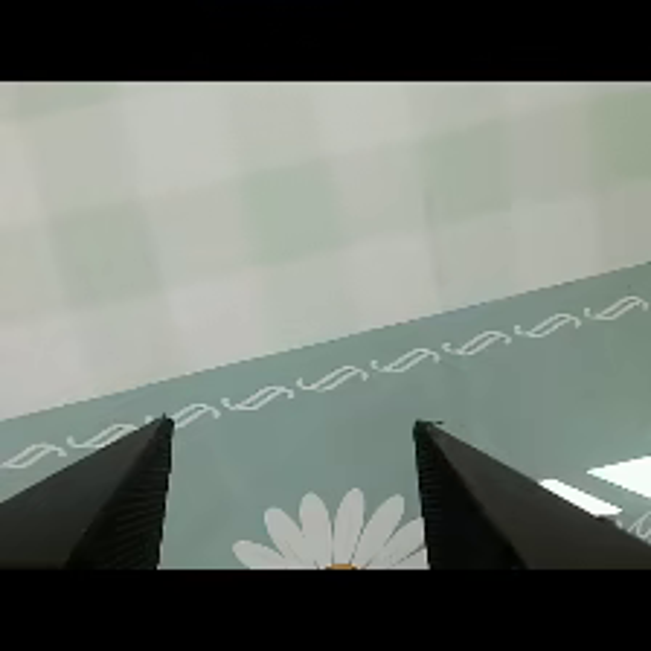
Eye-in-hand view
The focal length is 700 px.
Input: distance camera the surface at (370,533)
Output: approximately 33.7 cm
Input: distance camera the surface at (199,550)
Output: approximately 32.7 cm
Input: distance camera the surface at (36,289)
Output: approximately 29.0 cm
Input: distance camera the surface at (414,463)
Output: approximately 33.1 cm
